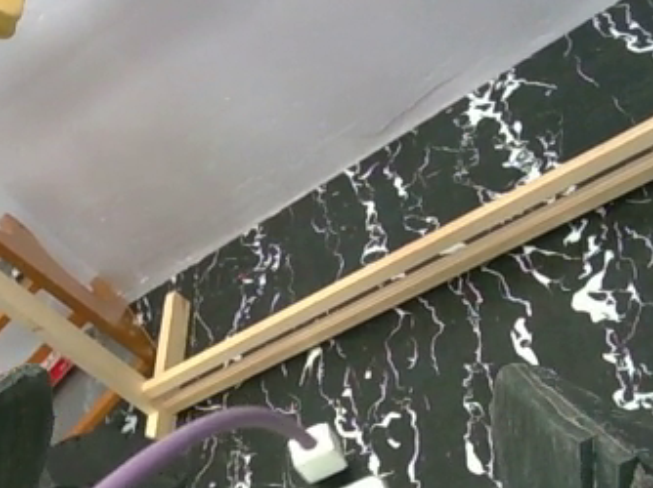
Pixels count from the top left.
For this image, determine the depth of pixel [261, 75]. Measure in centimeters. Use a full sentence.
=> The estimated depth of pixel [261, 75] from the camera is 71.9 cm.
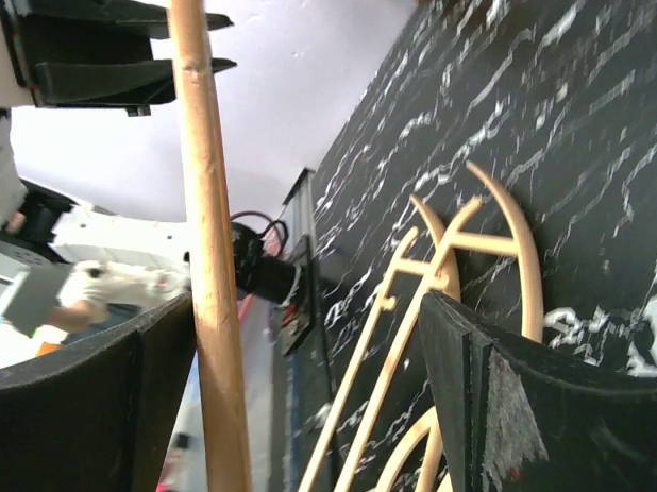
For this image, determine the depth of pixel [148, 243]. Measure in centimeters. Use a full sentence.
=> The estimated depth of pixel [148, 243] from the camera is 51.7 cm.
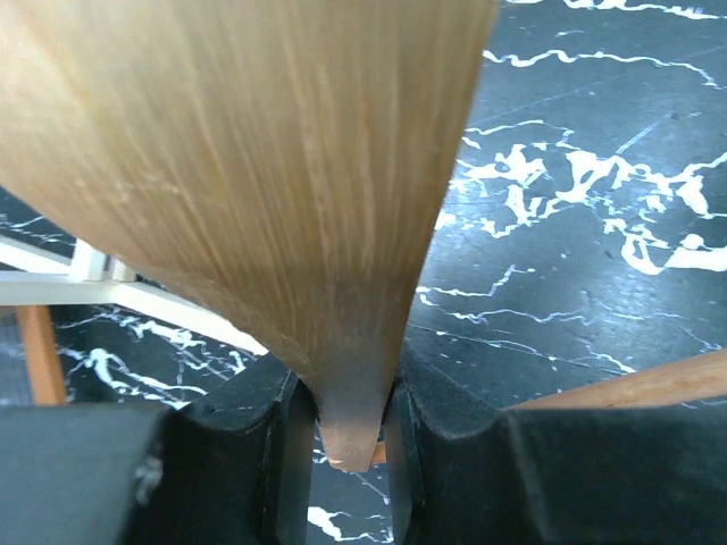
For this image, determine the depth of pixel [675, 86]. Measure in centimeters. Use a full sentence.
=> The estimated depth of pixel [675, 86] from the camera is 22.3 cm.
